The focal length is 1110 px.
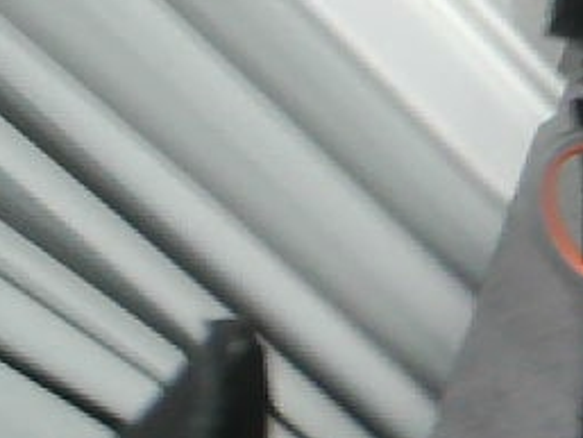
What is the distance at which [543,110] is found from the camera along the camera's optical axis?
1182 millimetres

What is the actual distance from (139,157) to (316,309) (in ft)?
0.626

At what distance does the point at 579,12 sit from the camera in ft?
1.064

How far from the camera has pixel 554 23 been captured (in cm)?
33.6

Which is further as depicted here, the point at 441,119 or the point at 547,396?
the point at 441,119

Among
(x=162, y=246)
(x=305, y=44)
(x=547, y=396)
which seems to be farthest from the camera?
(x=305, y=44)

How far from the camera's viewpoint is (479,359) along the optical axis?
0.929 metres

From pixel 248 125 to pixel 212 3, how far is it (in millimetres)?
123

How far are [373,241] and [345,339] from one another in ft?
0.316

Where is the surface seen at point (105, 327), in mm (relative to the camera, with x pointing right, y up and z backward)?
(-124, -72, -798)

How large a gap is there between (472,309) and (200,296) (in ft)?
0.943

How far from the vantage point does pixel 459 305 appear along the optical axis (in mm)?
1031

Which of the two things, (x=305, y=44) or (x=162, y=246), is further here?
(x=305, y=44)

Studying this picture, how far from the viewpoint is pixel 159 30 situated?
915 mm

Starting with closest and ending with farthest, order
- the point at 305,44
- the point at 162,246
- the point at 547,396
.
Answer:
the point at 547,396 → the point at 162,246 → the point at 305,44

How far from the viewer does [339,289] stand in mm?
976

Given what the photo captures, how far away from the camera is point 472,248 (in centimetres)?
107.9

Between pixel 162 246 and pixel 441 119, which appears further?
pixel 441 119

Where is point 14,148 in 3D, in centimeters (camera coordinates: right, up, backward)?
(-19.0, 5.1, -80.9)

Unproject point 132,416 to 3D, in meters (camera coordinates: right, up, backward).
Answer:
(-0.105, -0.131, -0.799)

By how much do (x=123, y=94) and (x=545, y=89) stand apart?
1.638 feet

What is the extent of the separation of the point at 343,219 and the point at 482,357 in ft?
0.549

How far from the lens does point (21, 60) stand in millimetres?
833
